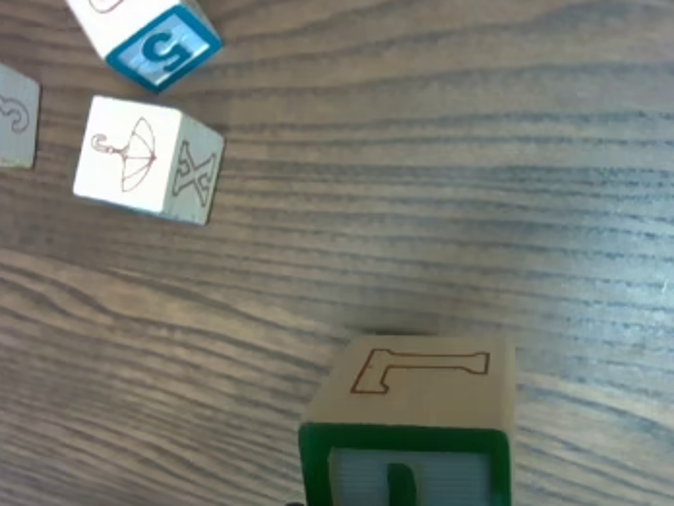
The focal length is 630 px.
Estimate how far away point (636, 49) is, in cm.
19.4
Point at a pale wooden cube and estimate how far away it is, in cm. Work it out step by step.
Location: (152, 152)
Edges: (138, 209), (161, 107)
Size in the image = √((161 − 138)² + (209 − 107)²) = 105 px
Physical size ≈ 3.0 cm
Depth = focal length × physical size ÷ size in the image = 630 × 3.0 ÷ 105 = 18.0 cm
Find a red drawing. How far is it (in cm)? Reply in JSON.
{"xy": [384, 361], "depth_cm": 11.0}
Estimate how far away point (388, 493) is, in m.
0.088
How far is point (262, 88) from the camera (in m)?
0.209
